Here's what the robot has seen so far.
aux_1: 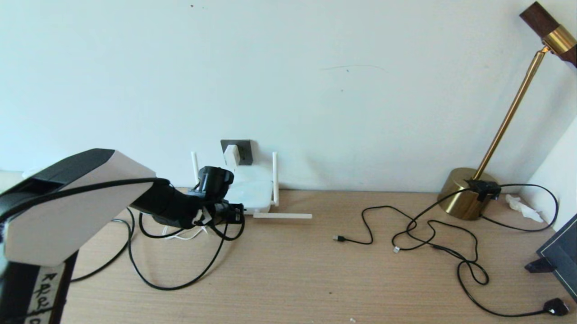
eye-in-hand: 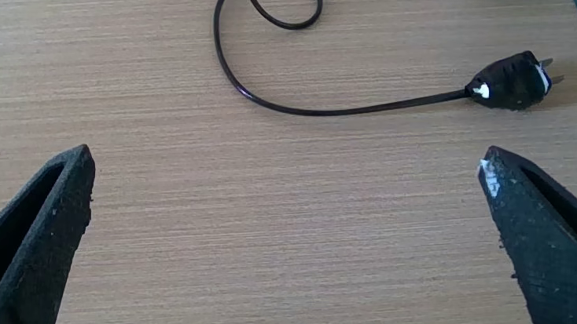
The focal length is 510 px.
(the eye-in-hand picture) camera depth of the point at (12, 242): 8 cm
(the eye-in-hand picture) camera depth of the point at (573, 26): 34 cm
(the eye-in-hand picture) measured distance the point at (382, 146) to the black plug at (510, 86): 8 cm
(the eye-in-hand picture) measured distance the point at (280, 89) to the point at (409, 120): 8 cm
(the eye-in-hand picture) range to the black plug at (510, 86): 30 cm
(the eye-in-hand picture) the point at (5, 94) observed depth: 29 cm
